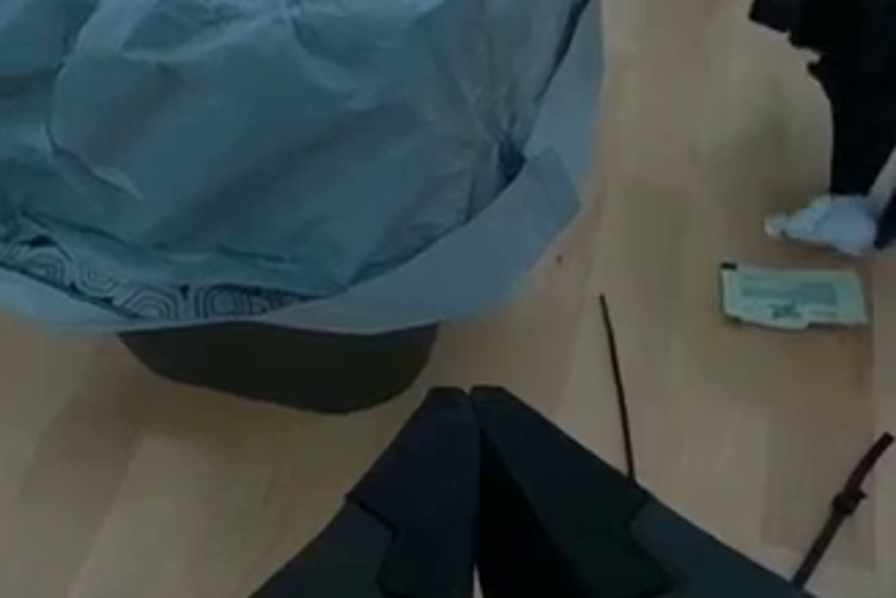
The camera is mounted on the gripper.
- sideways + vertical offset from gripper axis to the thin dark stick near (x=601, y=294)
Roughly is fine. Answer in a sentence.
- In gripper coordinates, pointing the fingers straight at the thin dark stick near (x=601, y=294) calls for a shift of 85 mm to the right and 99 mm down.
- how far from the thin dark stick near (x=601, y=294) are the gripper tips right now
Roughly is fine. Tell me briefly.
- 323 mm in a straight line.
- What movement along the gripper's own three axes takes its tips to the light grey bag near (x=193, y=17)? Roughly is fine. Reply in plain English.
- 57 mm to the left, 41 mm up and 110 mm forward, gripper frame.
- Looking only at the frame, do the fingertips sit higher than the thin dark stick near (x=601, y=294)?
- No.
